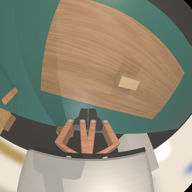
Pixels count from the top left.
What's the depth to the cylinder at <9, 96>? 195 mm, roughly.
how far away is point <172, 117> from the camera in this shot Roughly 450 mm from the viewpoint.
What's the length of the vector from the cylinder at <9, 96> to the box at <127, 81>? It comes to 398 mm.
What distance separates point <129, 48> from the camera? Depth: 201 mm.
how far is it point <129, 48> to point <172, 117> 619 mm or so.
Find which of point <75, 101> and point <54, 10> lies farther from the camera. Probably point <75, 101>.
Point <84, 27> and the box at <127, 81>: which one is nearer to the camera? Point <84, 27> sits closer.
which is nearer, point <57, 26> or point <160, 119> Going with point <57, 26>.
